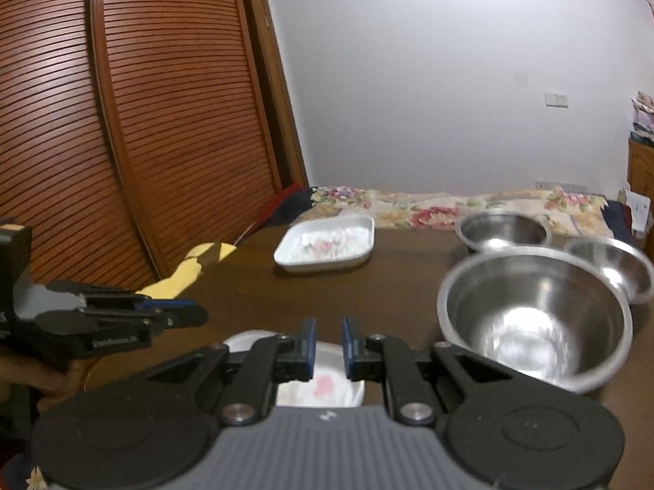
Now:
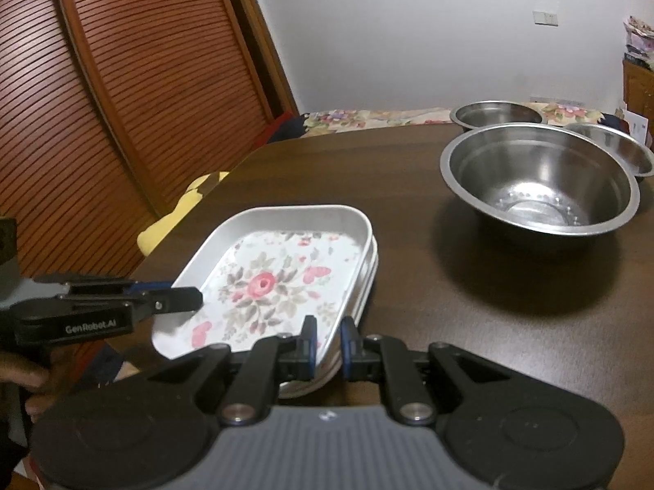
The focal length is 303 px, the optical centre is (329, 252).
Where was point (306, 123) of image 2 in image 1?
[313, 197]
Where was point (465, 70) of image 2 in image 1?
[473, 153]
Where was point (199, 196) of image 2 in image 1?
[199, 267]
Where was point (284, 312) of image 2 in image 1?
hidden
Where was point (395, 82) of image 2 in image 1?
[404, 161]
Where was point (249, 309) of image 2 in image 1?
hidden
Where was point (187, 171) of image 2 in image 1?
[190, 232]
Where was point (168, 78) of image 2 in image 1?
[183, 134]
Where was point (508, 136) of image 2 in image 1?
[509, 264]
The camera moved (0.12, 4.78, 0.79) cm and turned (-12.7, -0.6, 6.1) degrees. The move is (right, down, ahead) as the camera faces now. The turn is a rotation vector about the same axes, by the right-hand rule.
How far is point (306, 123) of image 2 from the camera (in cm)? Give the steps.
Same point in image 1: (313, 197)
Lens distortion: too large to triangulate
Estimated depth ≈ 137.7 cm
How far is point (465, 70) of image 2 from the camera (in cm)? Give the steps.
Same point in image 1: (473, 153)
Lens distortion: too large to triangulate
Estimated depth ≈ 158.1 cm
